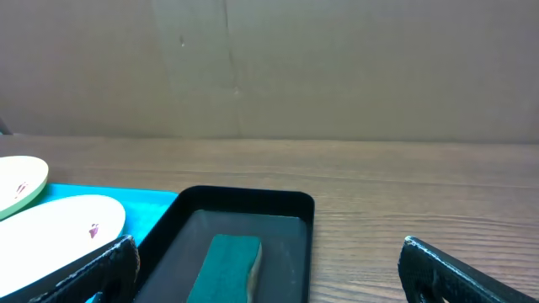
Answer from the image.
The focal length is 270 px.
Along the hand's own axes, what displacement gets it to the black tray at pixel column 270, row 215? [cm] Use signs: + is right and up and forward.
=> [0.4, -17.3, 24.3]
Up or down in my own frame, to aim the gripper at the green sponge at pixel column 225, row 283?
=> down
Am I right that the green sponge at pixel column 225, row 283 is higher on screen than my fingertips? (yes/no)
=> no
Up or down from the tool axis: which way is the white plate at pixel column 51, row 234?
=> down
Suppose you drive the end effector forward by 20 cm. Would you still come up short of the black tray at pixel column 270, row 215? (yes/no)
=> yes
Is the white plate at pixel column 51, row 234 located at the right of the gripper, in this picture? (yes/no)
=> no
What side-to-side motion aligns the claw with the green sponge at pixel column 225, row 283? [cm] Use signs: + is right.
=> -4.1
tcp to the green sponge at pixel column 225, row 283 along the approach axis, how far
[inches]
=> 4.4
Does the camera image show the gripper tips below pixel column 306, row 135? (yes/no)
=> yes
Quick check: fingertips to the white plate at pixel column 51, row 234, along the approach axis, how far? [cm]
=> 21.7
